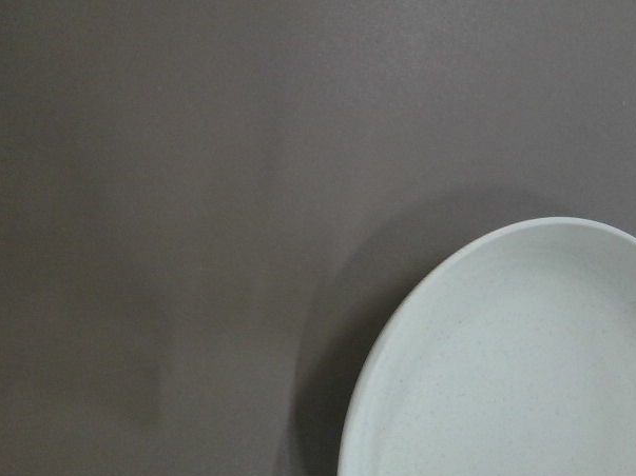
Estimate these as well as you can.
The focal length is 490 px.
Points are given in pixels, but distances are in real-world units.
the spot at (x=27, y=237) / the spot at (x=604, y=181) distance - 10.2 inches
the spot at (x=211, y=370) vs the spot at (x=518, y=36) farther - the spot at (x=518, y=36)
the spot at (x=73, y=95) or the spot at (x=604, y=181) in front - the spot at (x=73, y=95)
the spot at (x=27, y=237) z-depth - 6.7 inches
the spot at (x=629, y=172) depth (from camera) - 10.0 inches
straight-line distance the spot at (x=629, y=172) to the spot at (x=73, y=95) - 10.3 inches
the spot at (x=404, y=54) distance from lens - 8.5 inches
